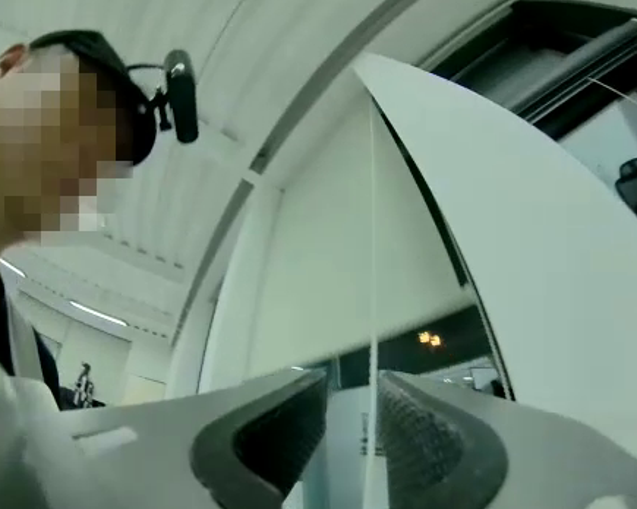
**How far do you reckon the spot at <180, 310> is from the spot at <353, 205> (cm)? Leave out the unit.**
319.0

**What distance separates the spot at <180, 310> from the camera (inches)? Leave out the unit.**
113.2

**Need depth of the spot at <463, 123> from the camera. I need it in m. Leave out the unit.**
0.150

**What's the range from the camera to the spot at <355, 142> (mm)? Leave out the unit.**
766

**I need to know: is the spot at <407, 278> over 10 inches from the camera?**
Yes.

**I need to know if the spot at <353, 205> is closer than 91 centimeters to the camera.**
Yes.

